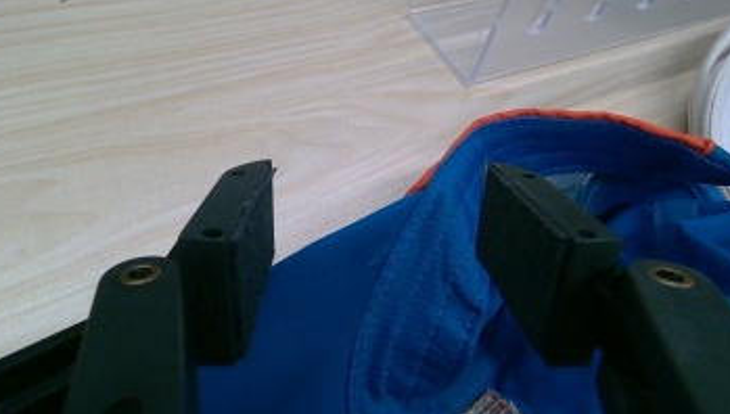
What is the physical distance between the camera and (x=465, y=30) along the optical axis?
25.7 cm

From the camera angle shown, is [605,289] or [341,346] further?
[341,346]

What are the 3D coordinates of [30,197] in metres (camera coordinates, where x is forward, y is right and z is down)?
(0.162, -0.124, -0.003)

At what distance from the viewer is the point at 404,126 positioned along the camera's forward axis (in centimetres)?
21.1

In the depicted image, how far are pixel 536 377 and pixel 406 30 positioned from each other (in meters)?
0.190

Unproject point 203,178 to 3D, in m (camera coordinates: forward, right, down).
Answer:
(0.178, -0.064, -0.011)

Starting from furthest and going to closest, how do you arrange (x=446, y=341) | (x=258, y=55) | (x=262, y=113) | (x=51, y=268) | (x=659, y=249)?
(x=258, y=55), (x=262, y=113), (x=659, y=249), (x=51, y=268), (x=446, y=341)

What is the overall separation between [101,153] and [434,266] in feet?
0.458

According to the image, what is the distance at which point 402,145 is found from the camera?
0.670 ft

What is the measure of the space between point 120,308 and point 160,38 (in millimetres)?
197

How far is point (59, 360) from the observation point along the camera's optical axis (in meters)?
0.066

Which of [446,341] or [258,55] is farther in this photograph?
[258,55]

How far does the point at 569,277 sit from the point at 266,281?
0.200 feet

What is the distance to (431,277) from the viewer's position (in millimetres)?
127

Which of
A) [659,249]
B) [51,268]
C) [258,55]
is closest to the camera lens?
[51,268]

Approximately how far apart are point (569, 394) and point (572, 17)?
0.583ft

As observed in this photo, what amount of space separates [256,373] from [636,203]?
0.151 meters

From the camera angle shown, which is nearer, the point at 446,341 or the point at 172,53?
the point at 446,341

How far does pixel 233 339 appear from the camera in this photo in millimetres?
77

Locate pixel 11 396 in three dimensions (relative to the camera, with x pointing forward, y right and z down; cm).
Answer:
(6.2, -5.0, 2.7)

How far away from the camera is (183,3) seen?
0.237m

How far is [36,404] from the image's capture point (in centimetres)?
6.1

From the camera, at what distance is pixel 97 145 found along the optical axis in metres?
0.179
